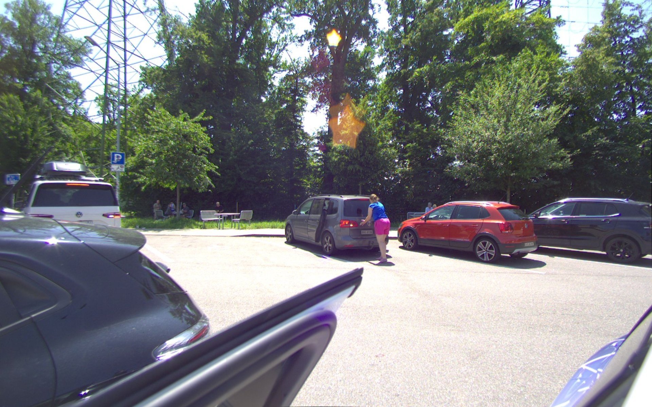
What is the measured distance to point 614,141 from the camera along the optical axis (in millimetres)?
19084

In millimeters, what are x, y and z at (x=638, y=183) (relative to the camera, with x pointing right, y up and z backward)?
(18535, 875, -19685)

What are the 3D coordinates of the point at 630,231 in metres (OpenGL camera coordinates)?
(7.58, -0.74, -8.28)

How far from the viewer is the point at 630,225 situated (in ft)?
27.2

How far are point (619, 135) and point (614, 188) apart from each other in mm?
3465

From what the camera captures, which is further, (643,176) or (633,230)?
(643,176)

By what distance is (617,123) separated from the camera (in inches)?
793

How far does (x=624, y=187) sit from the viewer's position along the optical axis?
19.8 metres

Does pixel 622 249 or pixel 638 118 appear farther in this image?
pixel 638 118

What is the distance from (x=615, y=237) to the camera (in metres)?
8.64

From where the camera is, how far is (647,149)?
66.0 feet

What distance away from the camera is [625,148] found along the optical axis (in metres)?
18.3

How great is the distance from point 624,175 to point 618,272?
55.7 feet

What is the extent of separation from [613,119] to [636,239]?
1755 cm

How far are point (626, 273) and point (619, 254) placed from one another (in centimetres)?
204

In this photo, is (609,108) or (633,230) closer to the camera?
(633,230)

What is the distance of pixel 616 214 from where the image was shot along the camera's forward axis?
28.1ft

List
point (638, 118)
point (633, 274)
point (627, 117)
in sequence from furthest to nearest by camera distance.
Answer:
point (627, 117) > point (638, 118) > point (633, 274)

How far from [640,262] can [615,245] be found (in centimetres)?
58

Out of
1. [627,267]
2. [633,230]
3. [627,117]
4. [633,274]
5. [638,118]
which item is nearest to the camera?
[633,274]

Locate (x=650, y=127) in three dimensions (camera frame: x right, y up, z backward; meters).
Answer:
(21.15, 4.48, -21.70)

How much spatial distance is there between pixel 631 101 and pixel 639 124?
4717 mm

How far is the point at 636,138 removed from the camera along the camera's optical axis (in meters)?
19.5
